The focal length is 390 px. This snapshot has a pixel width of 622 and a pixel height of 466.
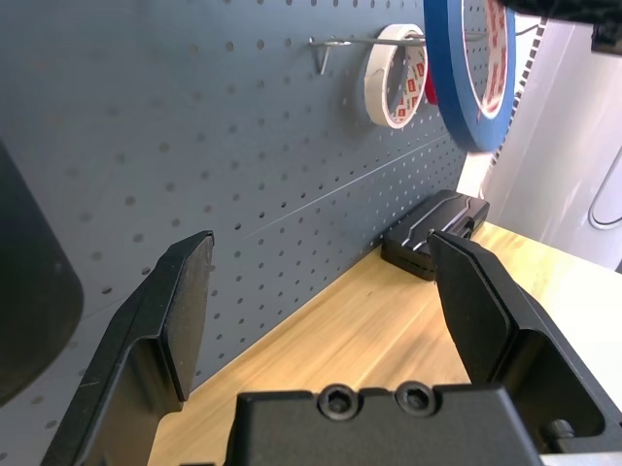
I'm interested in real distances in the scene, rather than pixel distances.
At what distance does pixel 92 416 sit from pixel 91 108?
142 mm

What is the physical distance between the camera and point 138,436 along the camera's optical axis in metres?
0.078

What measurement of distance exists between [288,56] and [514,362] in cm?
21.6

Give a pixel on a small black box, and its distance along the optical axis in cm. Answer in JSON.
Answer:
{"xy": [418, 219], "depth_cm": 49.3}

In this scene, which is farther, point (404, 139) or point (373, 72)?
point (404, 139)

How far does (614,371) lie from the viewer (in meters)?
0.359

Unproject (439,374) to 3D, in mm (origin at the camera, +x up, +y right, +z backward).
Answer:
(-124, 116, -341)

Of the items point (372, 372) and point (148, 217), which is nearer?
point (148, 217)

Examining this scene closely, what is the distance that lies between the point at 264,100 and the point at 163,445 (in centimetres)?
25.1

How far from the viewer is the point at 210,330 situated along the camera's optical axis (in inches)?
11.46

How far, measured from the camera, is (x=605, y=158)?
0.696 meters

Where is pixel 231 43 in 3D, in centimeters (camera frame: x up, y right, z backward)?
(10.3, -4.2, -20.4)

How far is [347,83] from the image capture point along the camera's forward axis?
299 mm

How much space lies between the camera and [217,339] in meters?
0.303

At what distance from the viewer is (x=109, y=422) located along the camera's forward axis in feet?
0.219

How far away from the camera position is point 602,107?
674 millimetres

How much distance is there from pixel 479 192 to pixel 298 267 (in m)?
0.715

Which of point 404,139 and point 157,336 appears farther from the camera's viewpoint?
point 404,139
